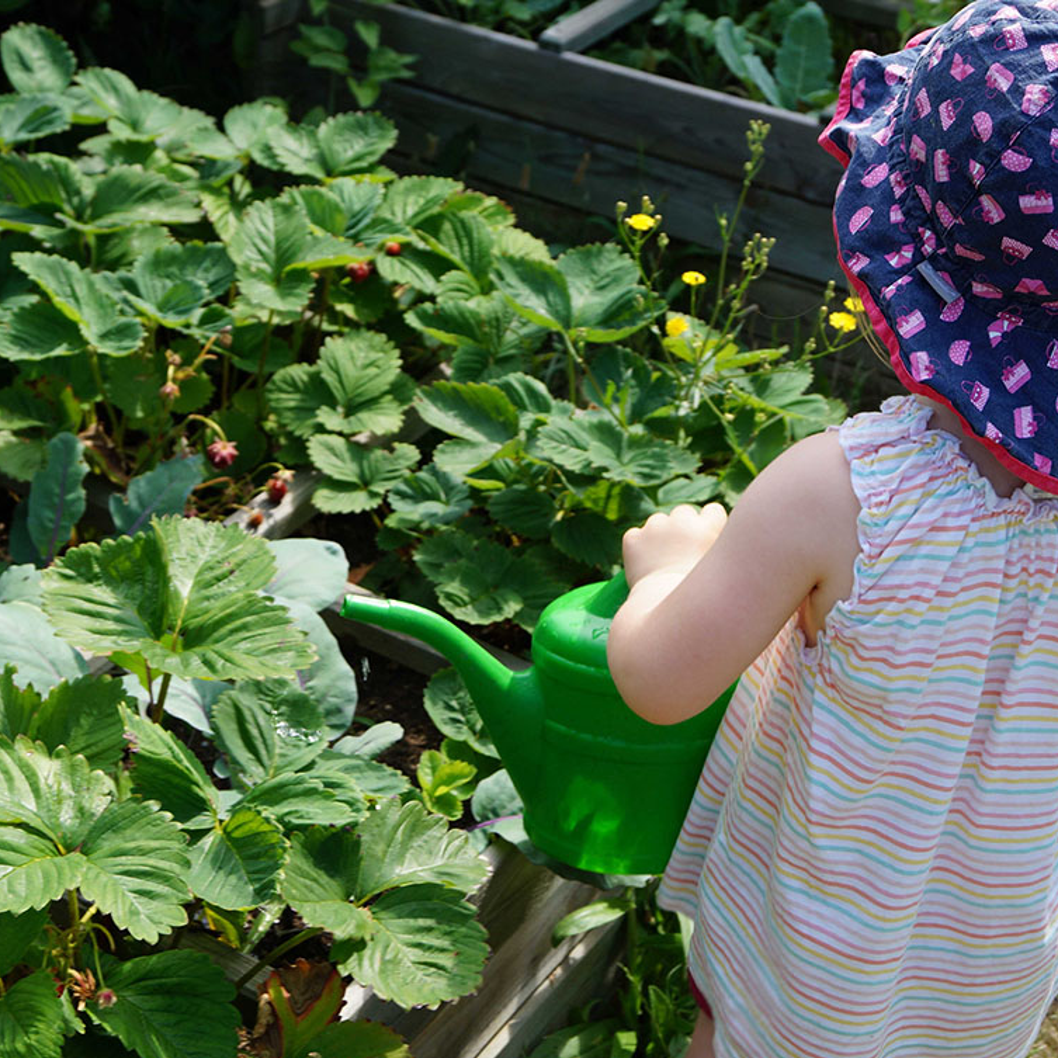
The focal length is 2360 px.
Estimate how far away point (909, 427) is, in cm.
132.2
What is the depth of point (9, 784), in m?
1.412
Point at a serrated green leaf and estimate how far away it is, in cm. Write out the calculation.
Position in the image: (177, 600)
Opposite edges: (42, 578), (309, 647)
Span in the image = sqrt((309 - 42)^2 + (647 - 578)^2) = 276 px
Actual span ≈ 17.5 cm
Depth = focal length * actual span / span in the image = 2360 * 17.5 / 276 = 149.6 cm
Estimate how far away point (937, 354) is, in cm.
128.0
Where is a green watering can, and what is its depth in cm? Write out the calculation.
Position in the image: (572, 734)
Opposite edges: (351, 595), (675, 842)
Span in the image = sqrt((675 - 351)^2 + (842 - 595)^2) = 407 px
Actual span ≈ 26.2 cm
Depth = focal length * actual span / span in the image = 2360 * 26.2 / 407 = 151.9 cm
